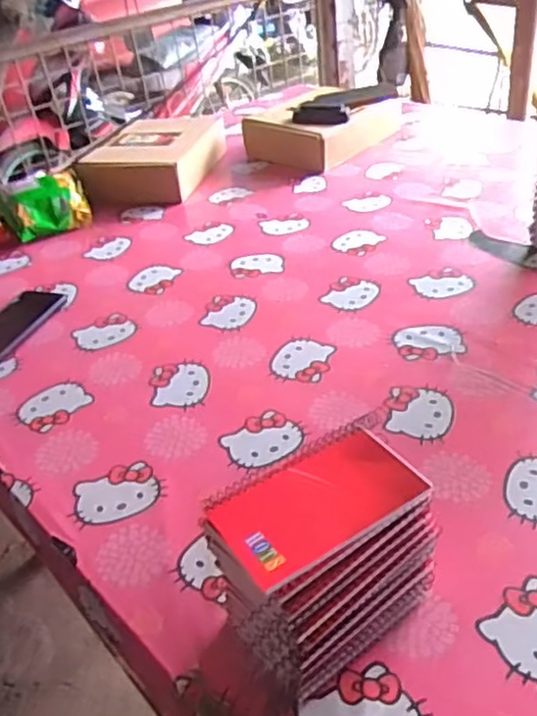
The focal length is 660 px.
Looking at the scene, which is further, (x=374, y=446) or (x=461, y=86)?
(x=461, y=86)

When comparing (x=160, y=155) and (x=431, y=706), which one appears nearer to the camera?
(x=431, y=706)

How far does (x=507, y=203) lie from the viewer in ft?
3.480

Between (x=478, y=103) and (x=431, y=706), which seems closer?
(x=431, y=706)

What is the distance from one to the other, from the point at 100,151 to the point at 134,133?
4.09 inches

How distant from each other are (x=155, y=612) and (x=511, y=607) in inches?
11.04

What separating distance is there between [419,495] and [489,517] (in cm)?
17.4

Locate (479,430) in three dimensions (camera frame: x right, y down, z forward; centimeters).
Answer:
(21.4, 7.3, 65.5)

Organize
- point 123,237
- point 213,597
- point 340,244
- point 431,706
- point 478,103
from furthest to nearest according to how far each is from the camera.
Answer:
point 478,103
point 123,237
point 340,244
point 213,597
point 431,706

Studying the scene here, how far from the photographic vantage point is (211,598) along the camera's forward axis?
532 millimetres

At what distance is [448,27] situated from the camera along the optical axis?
2211 mm

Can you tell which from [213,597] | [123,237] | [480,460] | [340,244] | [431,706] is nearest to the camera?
[431,706]

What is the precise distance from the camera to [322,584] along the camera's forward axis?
1.314 feet

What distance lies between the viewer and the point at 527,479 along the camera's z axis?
23.36 inches

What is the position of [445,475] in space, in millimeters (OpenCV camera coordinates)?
(167, 111, 611)

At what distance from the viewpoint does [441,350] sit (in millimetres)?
769

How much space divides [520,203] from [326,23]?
105.0cm

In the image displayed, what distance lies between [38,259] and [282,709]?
85.1 centimetres

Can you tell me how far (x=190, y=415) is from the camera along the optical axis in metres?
0.732

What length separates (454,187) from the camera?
3.759 ft

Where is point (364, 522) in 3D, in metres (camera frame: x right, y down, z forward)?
(0.061, 0.104, 0.411)

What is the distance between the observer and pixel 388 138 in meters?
1.381

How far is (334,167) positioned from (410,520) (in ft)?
3.161
